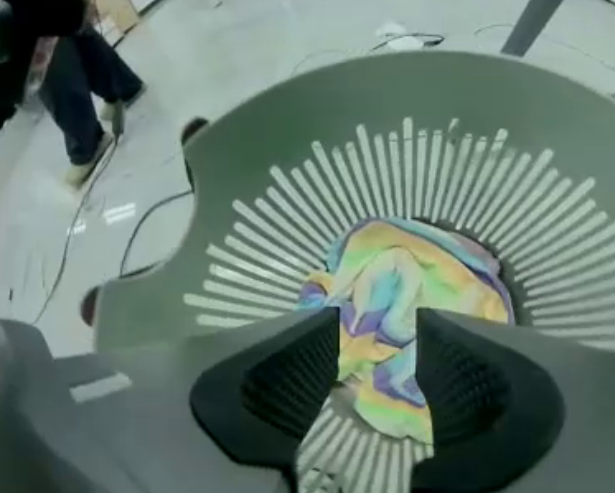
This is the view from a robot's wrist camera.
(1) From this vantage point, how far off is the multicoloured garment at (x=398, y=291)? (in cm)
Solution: Approximately 27.8 centimetres.
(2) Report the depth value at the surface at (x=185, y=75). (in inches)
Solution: The camera is 35.5 inches from the surface at (x=185, y=75).
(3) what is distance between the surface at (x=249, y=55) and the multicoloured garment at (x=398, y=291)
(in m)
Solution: That's roughly 0.971 metres.
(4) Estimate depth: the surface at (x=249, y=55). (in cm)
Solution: Maybe 78.2 centimetres.
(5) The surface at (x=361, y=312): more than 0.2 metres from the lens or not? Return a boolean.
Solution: True
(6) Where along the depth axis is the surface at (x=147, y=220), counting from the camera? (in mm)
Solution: I'd say 615 millimetres.
